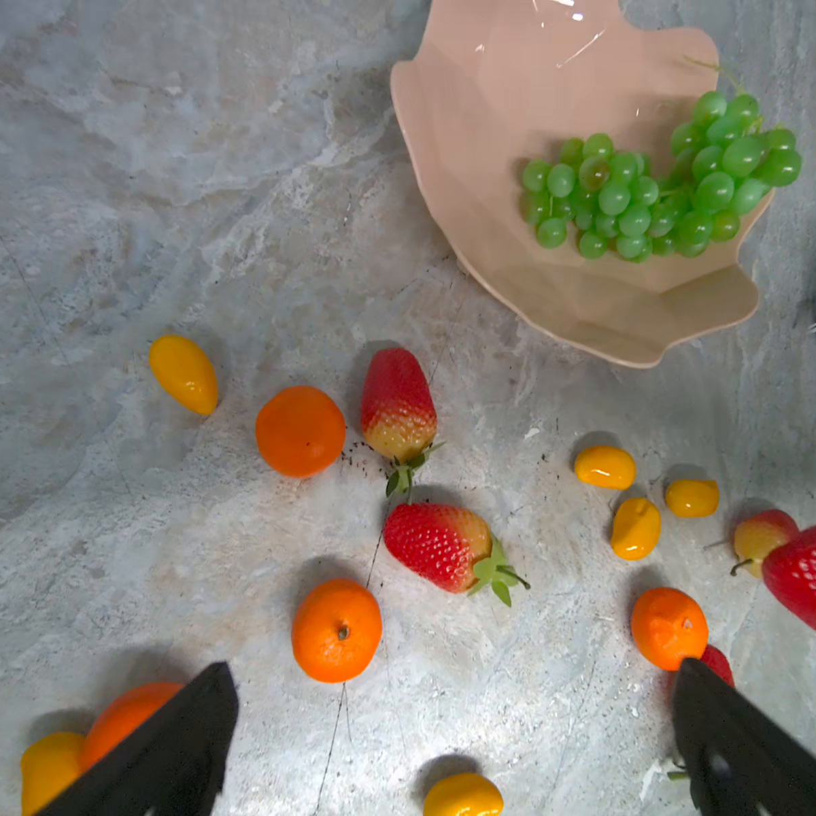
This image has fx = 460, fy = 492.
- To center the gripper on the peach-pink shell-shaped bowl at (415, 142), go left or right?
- Left.
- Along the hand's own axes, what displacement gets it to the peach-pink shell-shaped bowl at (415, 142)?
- Left: 2.1 centimetres, then up: 10.0 centimetres, then forward: 20.5 centimetres.
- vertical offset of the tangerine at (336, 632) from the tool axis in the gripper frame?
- Down: 8.7 centimetres.
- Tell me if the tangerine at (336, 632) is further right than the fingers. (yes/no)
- No.
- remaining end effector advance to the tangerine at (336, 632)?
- 8.2 centimetres.
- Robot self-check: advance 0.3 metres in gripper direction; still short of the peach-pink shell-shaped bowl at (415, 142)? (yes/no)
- No.
